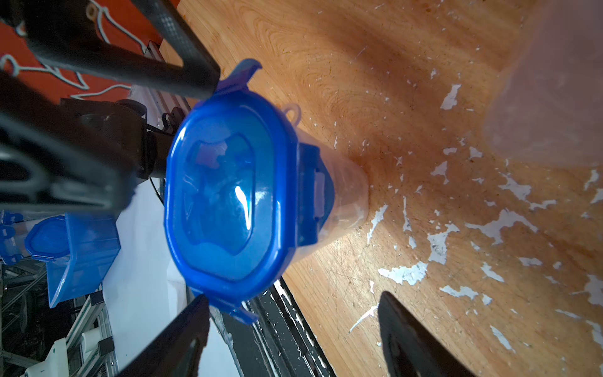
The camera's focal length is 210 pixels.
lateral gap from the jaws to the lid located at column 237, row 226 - 2.5 cm left.
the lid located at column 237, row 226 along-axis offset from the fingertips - 0.9 cm.
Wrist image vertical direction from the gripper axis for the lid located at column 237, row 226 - Up.
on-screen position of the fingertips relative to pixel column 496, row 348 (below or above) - Above.
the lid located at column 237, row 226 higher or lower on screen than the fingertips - Higher.
